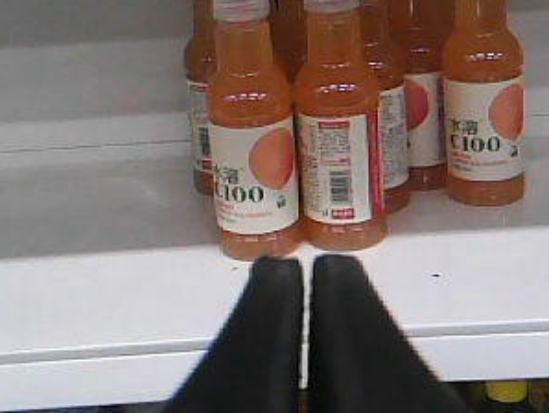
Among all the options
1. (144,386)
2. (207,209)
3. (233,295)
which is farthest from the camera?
(207,209)

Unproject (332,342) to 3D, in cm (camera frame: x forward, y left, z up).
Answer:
(9.6, -0.6, -1.4)

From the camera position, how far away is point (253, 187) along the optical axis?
0.657 m

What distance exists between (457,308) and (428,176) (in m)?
0.193

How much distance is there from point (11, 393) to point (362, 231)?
26.0 centimetres

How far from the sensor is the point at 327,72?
2.100 feet

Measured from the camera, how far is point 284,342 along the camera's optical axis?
0.095 meters

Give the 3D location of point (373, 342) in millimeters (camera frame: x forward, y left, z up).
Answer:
(95, -10, -14)

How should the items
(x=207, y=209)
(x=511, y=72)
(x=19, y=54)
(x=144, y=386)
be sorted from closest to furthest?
1. (x=144, y=386)
2. (x=511, y=72)
3. (x=207, y=209)
4. (x=19, y=54)

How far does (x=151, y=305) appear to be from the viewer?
2.080 ft

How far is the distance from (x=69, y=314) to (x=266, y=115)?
7.42 inches

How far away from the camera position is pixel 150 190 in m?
0.822

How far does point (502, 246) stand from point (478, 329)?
11.4cm

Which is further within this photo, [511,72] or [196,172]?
[196,172]

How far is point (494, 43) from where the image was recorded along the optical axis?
2.275 ft

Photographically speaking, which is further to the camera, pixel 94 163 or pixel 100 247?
pixel 94 163

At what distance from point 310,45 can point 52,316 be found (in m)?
0.256

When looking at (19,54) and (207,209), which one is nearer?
(207,209)

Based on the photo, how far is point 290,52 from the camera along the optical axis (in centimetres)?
67.1

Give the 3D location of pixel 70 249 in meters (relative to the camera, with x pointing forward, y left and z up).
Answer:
(0.725, 0.158, -0.033)

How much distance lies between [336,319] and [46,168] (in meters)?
0.821

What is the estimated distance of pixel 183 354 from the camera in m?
0.583

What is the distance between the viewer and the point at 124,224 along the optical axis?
76.0 centimetres
